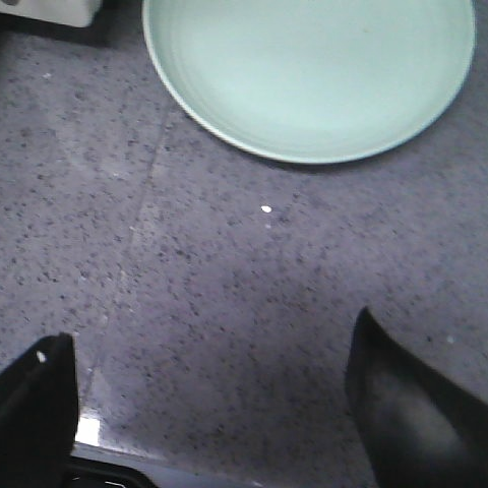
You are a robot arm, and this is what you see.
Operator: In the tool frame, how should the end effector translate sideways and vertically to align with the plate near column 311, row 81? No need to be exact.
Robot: 7 cm to the right, then 5 cm up
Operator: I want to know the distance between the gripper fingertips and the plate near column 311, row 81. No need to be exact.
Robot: 24 cm
